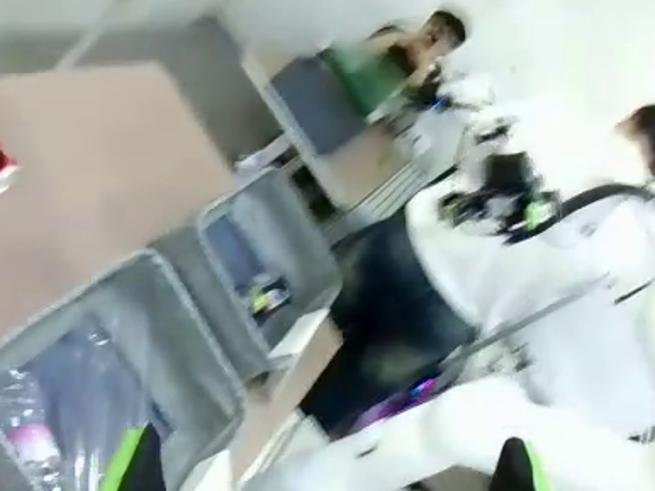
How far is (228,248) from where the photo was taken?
3.015 ft

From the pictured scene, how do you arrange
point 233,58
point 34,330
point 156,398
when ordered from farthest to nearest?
point 233,58 → point 156,398 → point 34,330

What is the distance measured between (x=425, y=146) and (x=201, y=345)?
6.091 feet

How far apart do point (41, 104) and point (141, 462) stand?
2.438 ft

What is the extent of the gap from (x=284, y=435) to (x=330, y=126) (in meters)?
1.11

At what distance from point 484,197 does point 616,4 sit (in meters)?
2.36

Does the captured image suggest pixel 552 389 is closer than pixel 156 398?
No

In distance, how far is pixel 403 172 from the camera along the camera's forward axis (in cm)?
209.0

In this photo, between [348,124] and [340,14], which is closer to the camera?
[348,124]

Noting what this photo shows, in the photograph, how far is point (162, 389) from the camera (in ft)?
2.16

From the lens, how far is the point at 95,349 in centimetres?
61.9

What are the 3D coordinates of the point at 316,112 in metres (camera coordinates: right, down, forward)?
(-0.031, -0.410, 1.879)

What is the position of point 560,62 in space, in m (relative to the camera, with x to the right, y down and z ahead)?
(1.117, -0.887, 2.725)

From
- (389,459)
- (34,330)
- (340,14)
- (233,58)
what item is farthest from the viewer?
(233,58)

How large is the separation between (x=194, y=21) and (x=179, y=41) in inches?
14.04

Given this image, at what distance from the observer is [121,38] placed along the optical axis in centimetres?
270.8

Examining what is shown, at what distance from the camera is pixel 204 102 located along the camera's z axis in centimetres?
303.4

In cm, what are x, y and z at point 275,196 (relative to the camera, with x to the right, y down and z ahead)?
(-8.0, -7.7, 95.9)

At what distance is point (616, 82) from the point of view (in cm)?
265.1

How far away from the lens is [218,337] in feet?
2.43

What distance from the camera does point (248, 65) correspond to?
1880 millimetres

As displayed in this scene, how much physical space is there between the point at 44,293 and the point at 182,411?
0.666ft

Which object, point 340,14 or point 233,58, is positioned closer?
point 340,14
